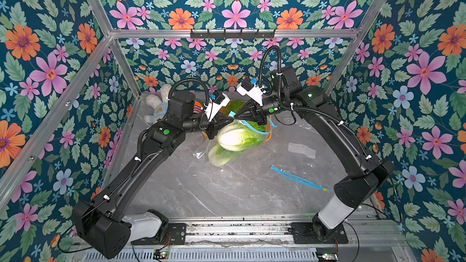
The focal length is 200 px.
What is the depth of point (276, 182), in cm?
88.2
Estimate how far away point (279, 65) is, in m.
0.535
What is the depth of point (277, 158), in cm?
94.8
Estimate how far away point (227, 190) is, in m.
0.860
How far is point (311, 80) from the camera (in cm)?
120.1
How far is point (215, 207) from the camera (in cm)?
82.4
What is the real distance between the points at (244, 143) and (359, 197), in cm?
36.9
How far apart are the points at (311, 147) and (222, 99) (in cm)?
63.5
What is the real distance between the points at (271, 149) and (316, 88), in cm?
52.8
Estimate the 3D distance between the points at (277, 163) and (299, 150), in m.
0.138
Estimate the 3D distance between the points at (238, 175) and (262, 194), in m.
0.129
